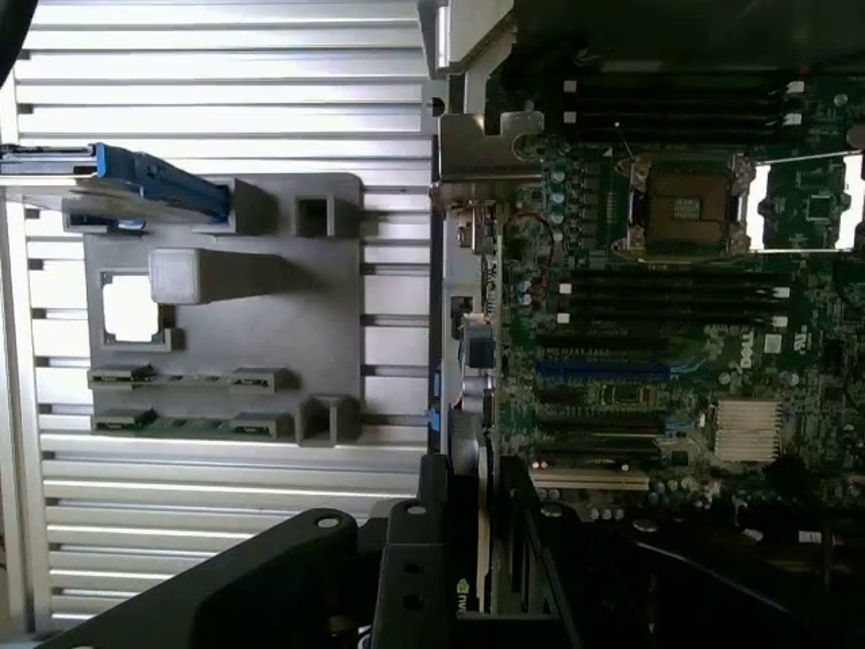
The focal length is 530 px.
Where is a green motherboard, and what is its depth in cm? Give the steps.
Position in the image: (677, 311)
Endpoints: (676, 143), (676, 507)
Size in pixels = 507 - 143 = 364 px
Physical size ≈ 26.3 cm
Depth = focal length * physical size / size in pixels = 530 * 26.3 / 364 = 38.3 cm
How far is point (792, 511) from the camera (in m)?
0.381
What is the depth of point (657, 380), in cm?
38.6
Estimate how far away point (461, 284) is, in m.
0.237
